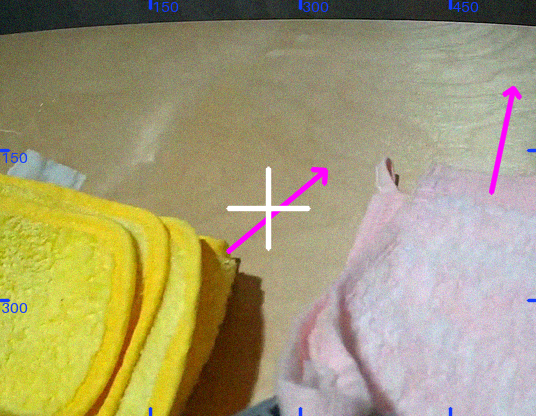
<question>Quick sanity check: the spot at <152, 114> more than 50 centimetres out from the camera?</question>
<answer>no</answer>
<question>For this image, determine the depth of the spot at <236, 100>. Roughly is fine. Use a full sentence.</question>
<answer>The camera's distance to the spot at <236, 100> comes out to 31 centimetres.</answer>
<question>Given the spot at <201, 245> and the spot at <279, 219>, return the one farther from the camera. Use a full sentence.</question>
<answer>Measured from the camera, the farther of the spot at <201, 245> and the spot at <279, 219> is the spot at <279, 219>.</answer>
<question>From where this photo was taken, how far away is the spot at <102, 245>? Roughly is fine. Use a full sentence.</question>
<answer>Seen from the camera, the spot at <102, 245> lies at a depth of 19 centimetres.</answer>
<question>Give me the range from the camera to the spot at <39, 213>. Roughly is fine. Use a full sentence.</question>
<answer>From where the picture was taken, the spot at <39, 213> is about 21 centimetres away.</answer>
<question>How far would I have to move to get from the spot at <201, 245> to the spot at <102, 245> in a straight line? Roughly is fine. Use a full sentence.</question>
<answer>The distance from the spot at <201, 245> to the spot at <102, 245> is 4 centimetres.</answer>
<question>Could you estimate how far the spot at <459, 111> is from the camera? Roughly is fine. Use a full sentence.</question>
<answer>From the look of it, the spot at <459, 111> is 24 centimetres from the camera.</answer>
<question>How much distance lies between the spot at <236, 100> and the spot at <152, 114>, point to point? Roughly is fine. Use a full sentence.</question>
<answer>The distance separating the spot at <236, 100> and the spot at <152, 114> is roughly 6 centimetres.</answer>
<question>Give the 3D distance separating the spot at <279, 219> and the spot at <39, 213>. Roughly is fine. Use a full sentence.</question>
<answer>From the spot at <279, 219> to the spot at <39, 213> it is 11 centimetres.</answer>
